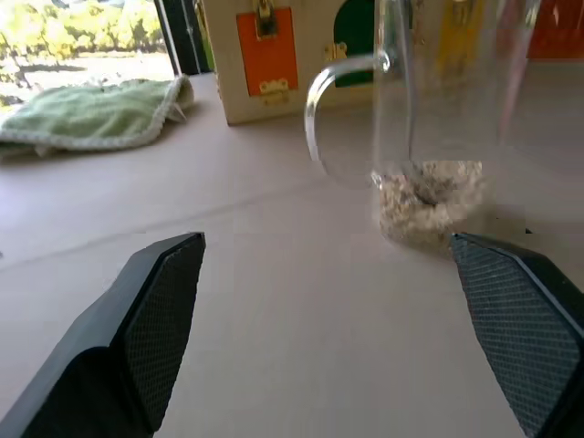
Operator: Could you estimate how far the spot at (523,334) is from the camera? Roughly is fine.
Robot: About 7 centimetres.
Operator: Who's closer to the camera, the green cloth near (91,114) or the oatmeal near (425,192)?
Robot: The oatmeal.
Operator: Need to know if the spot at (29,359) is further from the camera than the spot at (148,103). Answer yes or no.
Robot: No.
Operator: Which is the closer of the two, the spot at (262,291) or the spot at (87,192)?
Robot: The spot at (262,291).
